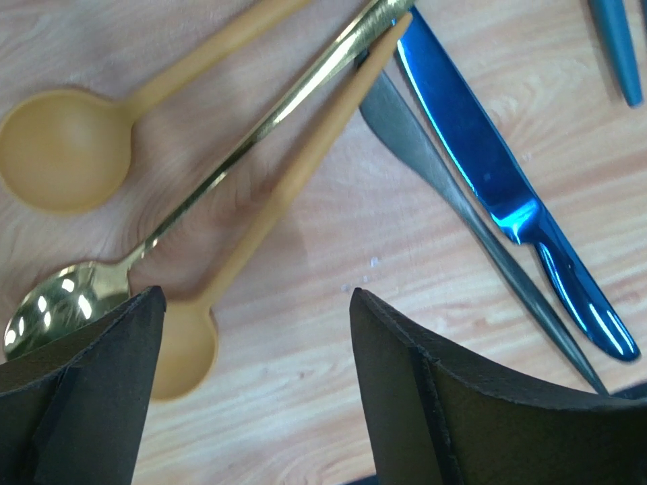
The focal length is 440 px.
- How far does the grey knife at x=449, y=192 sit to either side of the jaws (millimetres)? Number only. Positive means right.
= +78
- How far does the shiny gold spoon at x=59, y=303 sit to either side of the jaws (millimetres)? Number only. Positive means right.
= -81
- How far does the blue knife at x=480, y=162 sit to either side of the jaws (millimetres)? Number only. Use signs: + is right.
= +87
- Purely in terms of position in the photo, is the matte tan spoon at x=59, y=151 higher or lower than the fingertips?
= higher
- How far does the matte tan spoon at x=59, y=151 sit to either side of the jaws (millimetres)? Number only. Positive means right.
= -68
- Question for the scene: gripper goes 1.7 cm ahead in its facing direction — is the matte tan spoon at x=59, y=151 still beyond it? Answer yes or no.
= yes
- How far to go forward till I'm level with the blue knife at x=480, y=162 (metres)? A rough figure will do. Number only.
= 0.06
